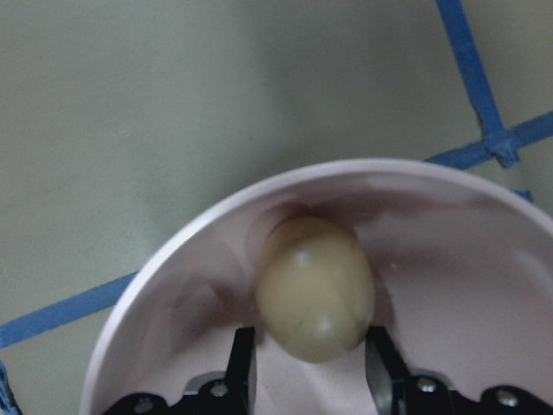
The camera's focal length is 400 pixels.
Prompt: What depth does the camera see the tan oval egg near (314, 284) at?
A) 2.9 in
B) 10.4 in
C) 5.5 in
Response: C

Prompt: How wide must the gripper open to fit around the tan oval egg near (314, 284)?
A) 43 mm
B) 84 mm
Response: A

